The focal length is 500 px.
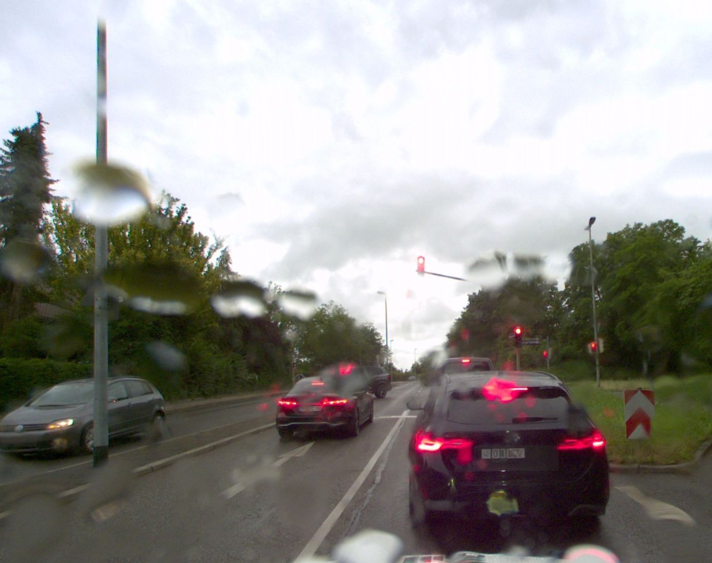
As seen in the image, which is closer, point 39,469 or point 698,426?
point 698,426

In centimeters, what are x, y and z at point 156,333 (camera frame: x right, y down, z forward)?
(-1011, 287, 2811)

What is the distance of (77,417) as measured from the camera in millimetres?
11157

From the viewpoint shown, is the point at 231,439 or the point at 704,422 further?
the point at 231,439

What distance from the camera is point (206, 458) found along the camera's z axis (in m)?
9.40

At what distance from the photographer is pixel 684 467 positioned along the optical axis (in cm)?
611

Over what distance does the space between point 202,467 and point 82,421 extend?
4.24 metres

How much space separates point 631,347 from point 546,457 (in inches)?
1849

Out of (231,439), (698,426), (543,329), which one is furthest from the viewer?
(543,329)

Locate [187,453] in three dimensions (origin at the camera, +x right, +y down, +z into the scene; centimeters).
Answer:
(-303, 315, 941)

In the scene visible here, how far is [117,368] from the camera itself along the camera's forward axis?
81.4 ft

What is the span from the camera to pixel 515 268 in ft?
198

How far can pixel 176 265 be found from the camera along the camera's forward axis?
2989 cm

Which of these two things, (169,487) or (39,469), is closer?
(169,487)

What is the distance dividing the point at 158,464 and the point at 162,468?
0.29 ft

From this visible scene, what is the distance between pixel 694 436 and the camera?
7515 millimetres

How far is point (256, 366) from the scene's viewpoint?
42974 millimetres

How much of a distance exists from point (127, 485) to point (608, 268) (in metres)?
48.6

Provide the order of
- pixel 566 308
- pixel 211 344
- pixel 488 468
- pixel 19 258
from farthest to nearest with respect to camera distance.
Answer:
pixel 566 308, pixel 211 344, pixel 19 258, pixel 488 468

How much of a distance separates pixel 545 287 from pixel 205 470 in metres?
54.9

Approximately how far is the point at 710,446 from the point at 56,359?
2550 centimetres

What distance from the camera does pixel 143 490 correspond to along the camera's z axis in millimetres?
7043

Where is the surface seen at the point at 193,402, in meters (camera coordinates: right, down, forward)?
(-8.93, 6.88, 29.35)
